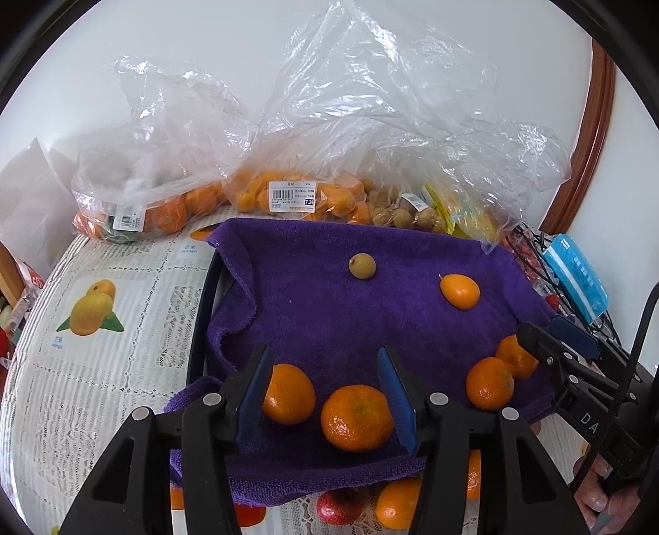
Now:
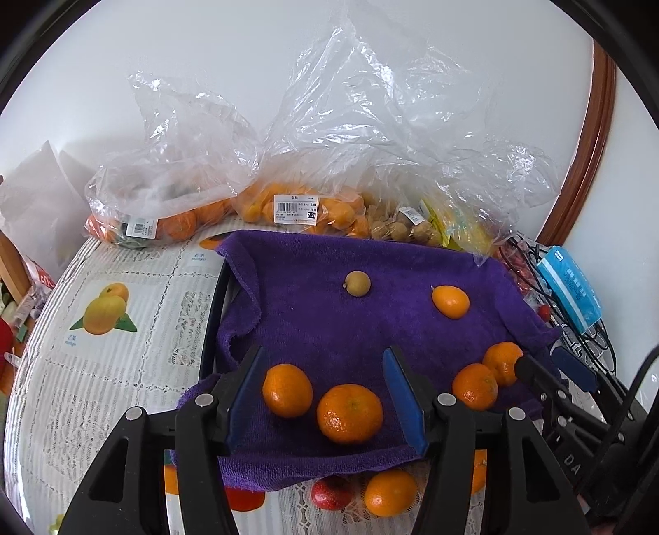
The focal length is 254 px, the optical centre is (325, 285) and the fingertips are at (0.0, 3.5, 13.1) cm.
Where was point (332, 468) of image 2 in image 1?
[341, 482]
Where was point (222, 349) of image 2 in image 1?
[213, 348]
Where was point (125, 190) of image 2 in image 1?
[112, 181]
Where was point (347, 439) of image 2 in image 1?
[356, 447]
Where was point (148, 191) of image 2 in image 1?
[135, 182]
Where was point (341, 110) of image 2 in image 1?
[341, 81]
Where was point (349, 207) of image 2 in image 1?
[349, 192]
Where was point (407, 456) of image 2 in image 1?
[422, 464]
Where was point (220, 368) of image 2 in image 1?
[211, 370]
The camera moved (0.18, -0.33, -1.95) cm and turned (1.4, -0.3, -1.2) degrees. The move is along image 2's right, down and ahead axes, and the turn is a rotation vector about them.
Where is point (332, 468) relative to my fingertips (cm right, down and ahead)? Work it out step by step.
Same point in image 1: (341, 482)
Lens distortion: too large to triangulate
Depth ~ 10.8 cm
Right of the camera ~ 0.4 cm
Down from the camera ~ 9.6 cm
From the fingertips = (right, down, depth) - fingertips = (0.4, 9.6, 10.8) - (0.0, 3.5, 13.1) = (0.4, 6.1, -2.3) cm
Would the fingertips close on that exact spot? no
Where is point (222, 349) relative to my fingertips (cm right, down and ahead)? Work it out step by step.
Same point in image 1: (213, 348)
Lens distortion: too large to triangulate
Depth ~ 15.5 cm
Right of the camera ~ -6.8 cm
Down from the camera ~ 4.3 cm
From the fingertips = (right, down, depth) - fingertips = (-6.8, 4.3, 15.5) - (0.0, 3.5, 13.1) = (-6.8, 0.8, 2.4) cm
Would the fingertips close on that exact spot? no
